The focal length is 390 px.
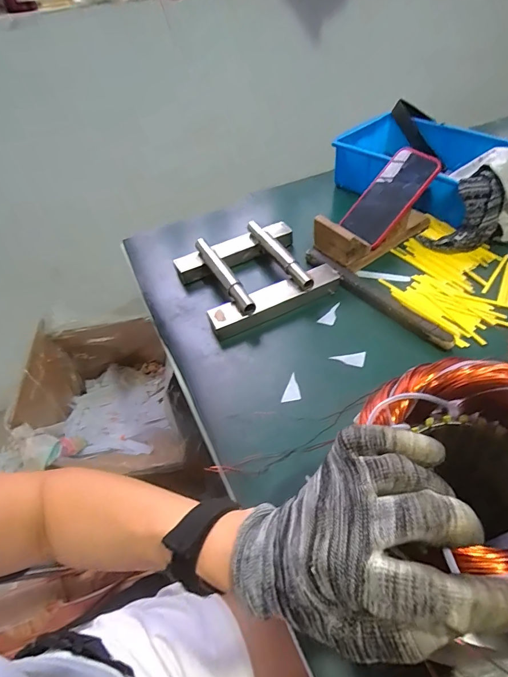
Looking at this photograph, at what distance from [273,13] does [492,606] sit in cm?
126.7

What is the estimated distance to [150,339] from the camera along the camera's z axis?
3.527 feet

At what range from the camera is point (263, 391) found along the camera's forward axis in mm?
461

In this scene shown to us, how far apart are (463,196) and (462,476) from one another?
1.531ft

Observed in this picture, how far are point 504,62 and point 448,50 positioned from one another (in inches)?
9.14

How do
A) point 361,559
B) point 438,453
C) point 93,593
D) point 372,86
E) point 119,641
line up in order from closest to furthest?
point 361,559, point 438,453, point 119,641, point 93,593, point 372,86

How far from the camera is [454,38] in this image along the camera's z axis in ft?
4.15

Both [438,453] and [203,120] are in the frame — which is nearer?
[438,453]

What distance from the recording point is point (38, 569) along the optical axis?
52.1 cm

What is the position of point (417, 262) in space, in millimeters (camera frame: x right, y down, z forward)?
(260, -120, 598)

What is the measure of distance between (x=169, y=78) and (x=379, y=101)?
2.579ft

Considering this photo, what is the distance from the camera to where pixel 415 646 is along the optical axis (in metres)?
0.16

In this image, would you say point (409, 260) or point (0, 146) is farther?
point (0, 146)

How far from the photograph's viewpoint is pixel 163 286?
0.61 m

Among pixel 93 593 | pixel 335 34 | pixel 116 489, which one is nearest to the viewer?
pixel 116 489

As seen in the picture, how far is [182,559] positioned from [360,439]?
138 mm

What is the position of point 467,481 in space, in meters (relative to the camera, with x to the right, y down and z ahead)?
(0.161, 0.108, 0.279)

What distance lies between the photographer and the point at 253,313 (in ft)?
1.70

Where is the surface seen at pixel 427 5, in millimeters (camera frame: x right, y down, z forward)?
(517, -985, 1129)

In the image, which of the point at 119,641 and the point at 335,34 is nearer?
the point at 119,641

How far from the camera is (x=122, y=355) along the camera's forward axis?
112.4cm

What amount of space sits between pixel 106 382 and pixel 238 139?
93.6cm

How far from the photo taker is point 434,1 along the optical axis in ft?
3.73
